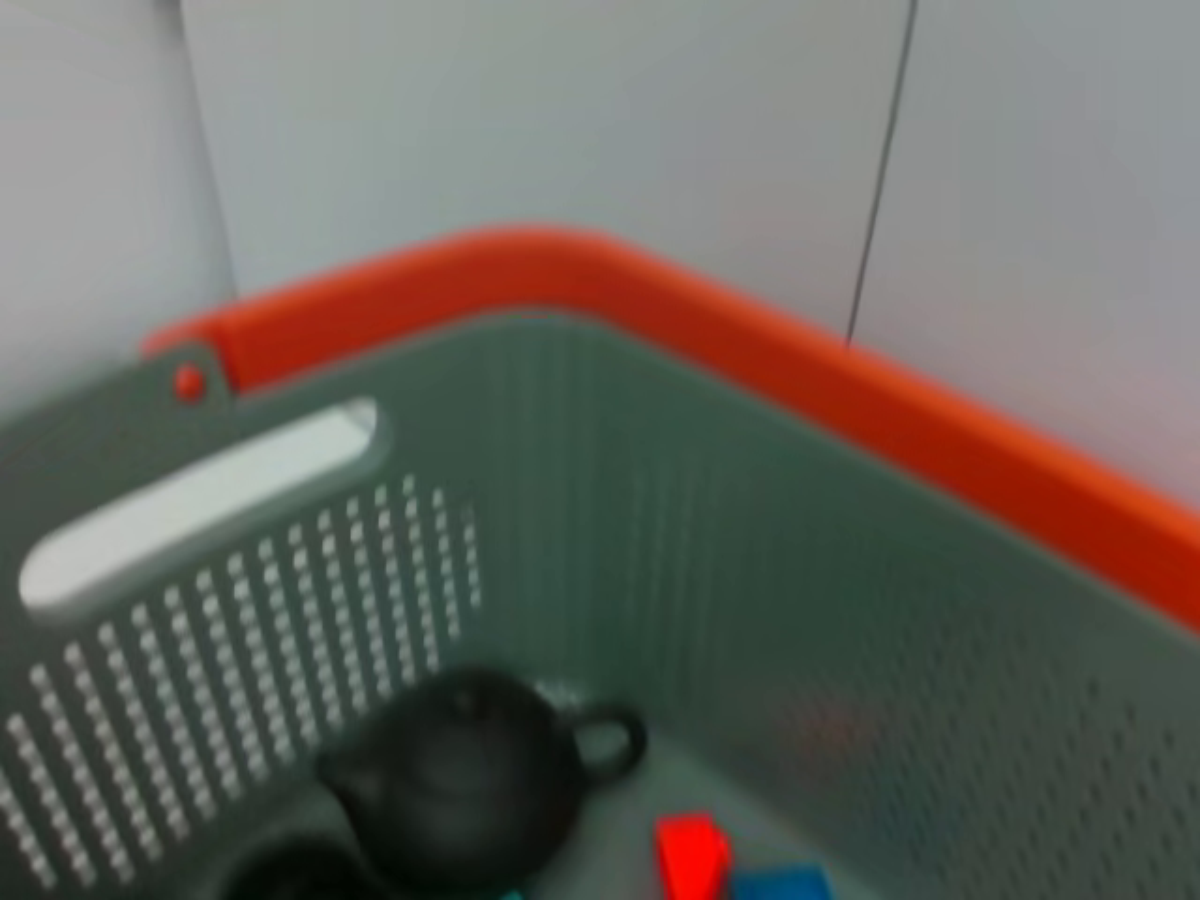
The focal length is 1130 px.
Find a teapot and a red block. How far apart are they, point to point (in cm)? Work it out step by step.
Teapot: pixel (460, 788), depth ≈ 36.7 cm
Red block: pixel (690, 852), depth ≈ 38.6 cm
Gap in the image plane ≈ 8.0 cm
Depth gap = 38.6 − 36.7 = 1.9 cm
Distance = √(gap in the image plane² + depth gap²) = √(8.0² + 1.9²) = 8.2 cm
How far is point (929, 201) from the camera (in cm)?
31.2
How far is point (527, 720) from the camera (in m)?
0.390
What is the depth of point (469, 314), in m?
0.359
